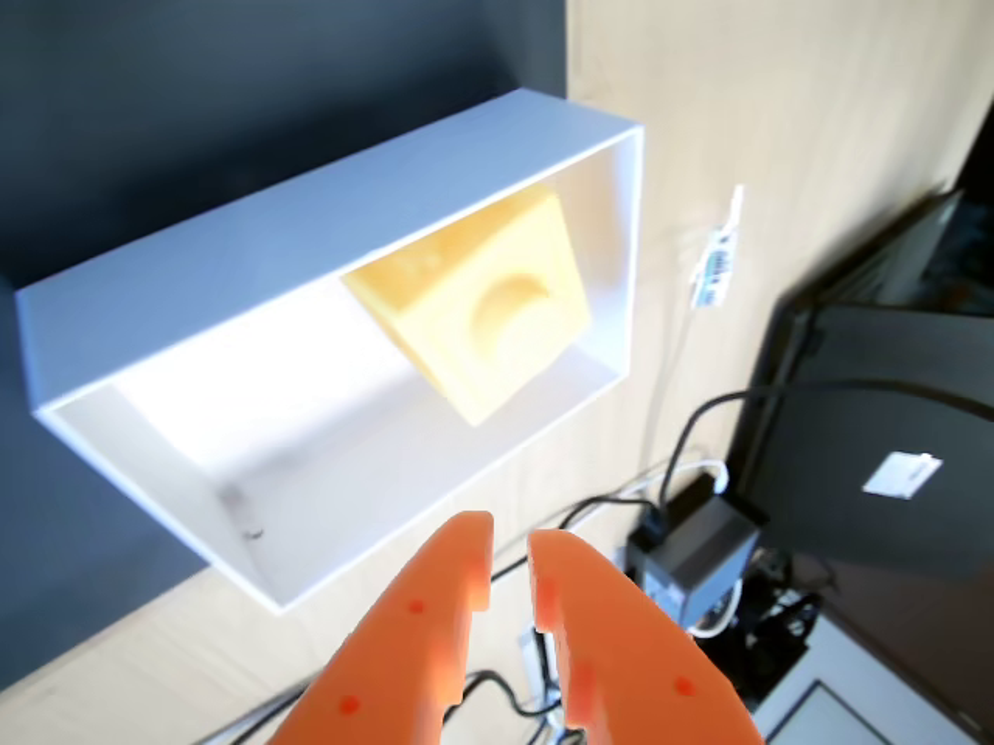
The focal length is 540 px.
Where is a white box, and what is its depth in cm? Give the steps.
Location: (205, 360)
Opposite edges: (299, 176), (431, 503)
Span in pixels = √((431 - 299)² + (503 - 176)²) = 353 px
Physical span ≈ 11.7 cm
Depth = focal length · physical span / span in pixels = 540 · 11.7 / 353 = 17.9 cm
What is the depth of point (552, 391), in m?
0.227
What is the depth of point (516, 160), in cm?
15.3
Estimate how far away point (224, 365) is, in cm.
18.3
